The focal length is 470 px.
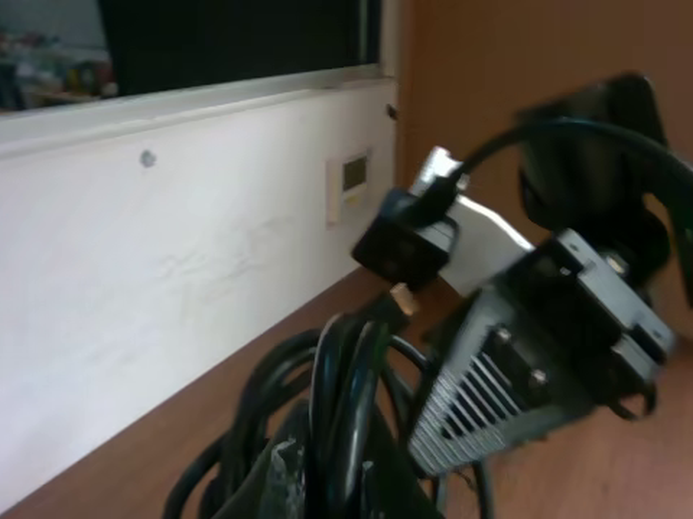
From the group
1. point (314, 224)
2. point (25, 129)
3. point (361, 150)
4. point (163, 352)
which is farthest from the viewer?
point (361, 150)

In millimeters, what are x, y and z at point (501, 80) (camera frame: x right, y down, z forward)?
(276, -320, 833)

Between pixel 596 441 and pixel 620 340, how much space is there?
507 mm

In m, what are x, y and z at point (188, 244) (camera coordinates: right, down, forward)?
(-0.207, -0.020, 0.611)

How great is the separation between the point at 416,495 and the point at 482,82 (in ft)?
2.958

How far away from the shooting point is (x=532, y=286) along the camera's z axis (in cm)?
19.8

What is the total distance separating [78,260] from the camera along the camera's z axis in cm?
49.6

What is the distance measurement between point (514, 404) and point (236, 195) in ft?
1.787

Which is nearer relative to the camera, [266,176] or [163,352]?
[163,352]

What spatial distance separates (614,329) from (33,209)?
1.606 ft

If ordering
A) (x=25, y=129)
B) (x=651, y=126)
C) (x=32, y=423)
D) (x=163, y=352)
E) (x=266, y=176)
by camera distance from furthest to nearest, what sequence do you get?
(x=266, y=176), (x=163, y=352), (x=32, y=423), (x=25, y=129), (x=651, y=126)

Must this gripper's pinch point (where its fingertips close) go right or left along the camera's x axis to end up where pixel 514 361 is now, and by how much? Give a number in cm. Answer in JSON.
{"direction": "right", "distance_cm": 7.0}

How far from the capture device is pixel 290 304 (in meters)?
0.836

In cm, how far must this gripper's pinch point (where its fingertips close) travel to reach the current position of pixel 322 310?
75.9

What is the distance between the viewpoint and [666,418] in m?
0.628

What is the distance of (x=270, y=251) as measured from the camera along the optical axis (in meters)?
0.749

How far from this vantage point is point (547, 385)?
188 millimetres

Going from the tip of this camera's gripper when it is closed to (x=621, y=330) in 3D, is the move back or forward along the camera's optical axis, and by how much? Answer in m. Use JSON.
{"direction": "forward", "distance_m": 0.083}

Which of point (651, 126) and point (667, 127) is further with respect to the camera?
point (667, 127)

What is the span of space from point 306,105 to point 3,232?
452mm

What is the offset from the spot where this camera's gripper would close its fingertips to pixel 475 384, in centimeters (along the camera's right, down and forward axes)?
(5.2, 1.5, 9.0)

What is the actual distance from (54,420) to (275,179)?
0.422 metres

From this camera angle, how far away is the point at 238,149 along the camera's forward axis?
2.100 feet

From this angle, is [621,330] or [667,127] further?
[667,127]

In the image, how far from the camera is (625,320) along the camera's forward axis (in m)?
0.179

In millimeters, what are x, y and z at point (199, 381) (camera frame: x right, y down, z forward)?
(-214, 178, 682)

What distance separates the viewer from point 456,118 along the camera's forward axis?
2.987 feet
